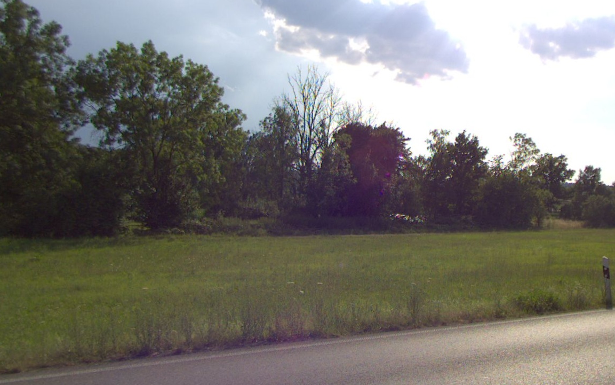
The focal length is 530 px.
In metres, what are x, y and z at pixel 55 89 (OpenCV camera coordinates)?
(-16.09, -6.24, 36.11)

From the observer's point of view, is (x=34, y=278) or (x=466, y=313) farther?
(x=34, y=278)

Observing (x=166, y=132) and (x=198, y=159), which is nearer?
(x=198, y=159)

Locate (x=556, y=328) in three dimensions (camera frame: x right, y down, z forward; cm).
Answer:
(389, 203, 778)

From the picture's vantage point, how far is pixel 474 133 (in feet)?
240

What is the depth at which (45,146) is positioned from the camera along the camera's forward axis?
150 ft

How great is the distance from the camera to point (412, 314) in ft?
28.9

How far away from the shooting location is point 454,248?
103 ft

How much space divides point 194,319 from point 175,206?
34329 millimetres

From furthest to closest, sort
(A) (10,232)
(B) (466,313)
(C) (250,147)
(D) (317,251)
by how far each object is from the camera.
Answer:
(C) (250,147)
(A) (10,232)
(D) (317,251)
(B) (466,313)

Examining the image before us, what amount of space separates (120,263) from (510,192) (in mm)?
59720

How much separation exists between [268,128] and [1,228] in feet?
114

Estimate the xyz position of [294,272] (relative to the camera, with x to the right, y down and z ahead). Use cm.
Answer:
(-44, 264, 1816)

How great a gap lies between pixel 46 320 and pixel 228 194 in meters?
46.8

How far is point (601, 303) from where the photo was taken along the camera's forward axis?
1036 centimetres

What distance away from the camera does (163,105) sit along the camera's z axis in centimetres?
4101

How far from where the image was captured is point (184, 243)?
3034 centimetres

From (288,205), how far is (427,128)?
82.8ft

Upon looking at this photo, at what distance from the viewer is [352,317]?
8356 mm

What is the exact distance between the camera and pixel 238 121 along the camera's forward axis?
41.6m

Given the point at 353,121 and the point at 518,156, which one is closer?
the point at 353,121

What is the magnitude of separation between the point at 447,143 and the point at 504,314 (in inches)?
2514

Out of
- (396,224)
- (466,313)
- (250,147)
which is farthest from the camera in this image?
(250,147)
